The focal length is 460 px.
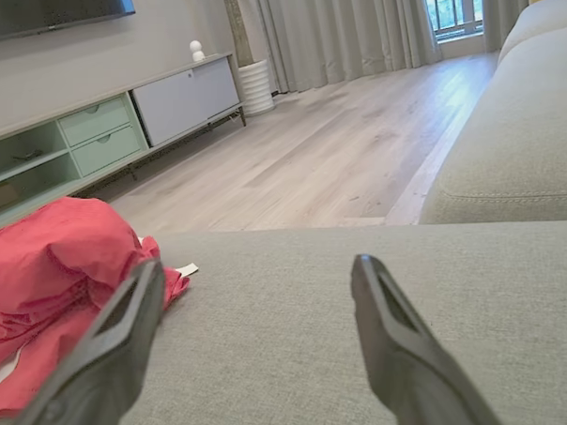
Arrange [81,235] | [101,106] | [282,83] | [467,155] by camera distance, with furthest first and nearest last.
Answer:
[282,83] → [101,106] → [467,155] → [81,235]

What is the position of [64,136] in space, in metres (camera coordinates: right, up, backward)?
(-0.995, 0.346, -2.054)

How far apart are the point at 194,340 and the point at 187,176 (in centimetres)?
205.9

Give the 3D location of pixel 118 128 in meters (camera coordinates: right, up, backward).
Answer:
(-0.835, 0.428, -2.316)

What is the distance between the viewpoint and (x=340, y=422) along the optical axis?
242 millimetres

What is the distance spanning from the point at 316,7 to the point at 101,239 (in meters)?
3.744

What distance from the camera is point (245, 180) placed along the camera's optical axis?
201.9cm

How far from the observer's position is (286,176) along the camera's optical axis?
191.8cm

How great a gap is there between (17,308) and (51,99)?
2357mm

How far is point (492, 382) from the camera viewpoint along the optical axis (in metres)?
0.241

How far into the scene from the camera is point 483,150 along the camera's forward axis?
0.639 m

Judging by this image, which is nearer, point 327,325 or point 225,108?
point 327,325

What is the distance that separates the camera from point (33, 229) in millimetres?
372

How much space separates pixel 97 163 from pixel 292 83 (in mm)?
2263

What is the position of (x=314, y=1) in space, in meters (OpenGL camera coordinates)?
(0.240, 1.642, -3.698)

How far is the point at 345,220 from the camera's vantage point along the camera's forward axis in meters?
1.381

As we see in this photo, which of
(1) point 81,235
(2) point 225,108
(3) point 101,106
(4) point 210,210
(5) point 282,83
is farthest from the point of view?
(5) point 282,83

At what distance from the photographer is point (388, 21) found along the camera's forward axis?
11.574 feet

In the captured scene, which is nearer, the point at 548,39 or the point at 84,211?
the point at 84,211

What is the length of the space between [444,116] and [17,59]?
2.044m

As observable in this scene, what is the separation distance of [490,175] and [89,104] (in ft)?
6.590

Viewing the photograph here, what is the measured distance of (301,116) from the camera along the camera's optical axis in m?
2.982

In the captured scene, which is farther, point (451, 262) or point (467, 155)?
point (467, 155)
